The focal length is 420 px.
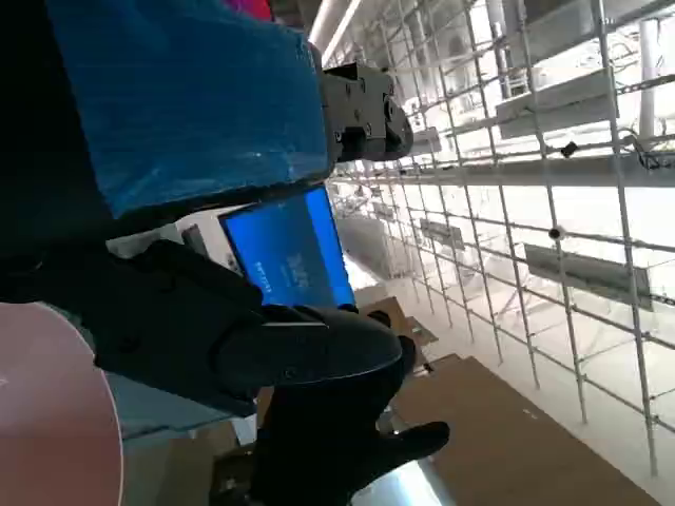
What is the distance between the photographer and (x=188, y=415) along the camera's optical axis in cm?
110.8

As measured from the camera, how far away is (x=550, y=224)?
3440 mm

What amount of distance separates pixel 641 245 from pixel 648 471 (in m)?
1.49

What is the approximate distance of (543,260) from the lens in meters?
3.63

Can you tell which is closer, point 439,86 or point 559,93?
point 559,93

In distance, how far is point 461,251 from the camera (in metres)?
4.84

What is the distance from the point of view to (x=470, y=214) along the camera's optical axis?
4389mm

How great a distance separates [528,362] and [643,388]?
1.22 meters

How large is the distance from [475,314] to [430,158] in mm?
1875

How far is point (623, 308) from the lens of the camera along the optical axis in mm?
2995

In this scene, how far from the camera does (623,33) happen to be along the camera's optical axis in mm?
2351

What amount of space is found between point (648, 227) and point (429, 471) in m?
2.19

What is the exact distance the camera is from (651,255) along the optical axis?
2.67 m

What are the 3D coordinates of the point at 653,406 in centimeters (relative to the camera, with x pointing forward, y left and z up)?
(282.0, -218.4, -103.9)

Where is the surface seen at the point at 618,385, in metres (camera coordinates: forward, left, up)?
(3.078, -2.123, -0.975)

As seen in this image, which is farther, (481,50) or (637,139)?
(481,50)
